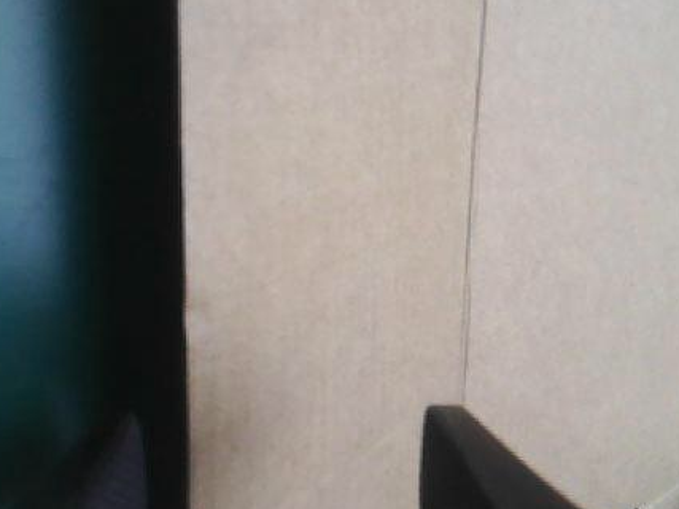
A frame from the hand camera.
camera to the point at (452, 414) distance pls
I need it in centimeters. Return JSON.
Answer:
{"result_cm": 11}
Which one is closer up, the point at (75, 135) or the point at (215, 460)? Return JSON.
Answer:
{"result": "point at (75, 135)"}
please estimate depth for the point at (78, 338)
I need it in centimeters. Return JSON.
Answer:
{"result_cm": 12}
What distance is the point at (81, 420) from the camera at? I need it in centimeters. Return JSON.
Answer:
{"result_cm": 12}
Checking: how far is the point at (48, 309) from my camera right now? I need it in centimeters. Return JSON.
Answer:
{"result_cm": 11}
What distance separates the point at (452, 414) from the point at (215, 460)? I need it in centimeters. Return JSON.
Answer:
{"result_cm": 5}
